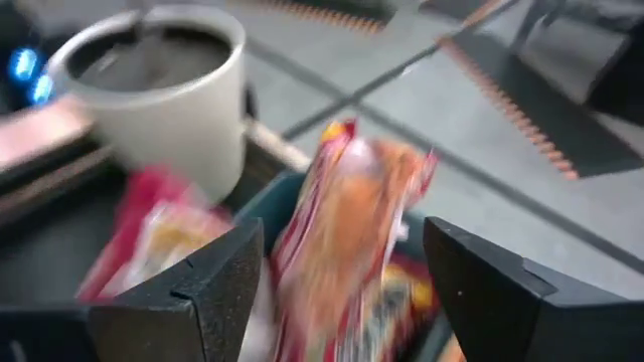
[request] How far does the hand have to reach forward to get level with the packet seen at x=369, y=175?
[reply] 43 millimeters
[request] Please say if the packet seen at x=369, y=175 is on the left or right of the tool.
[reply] right
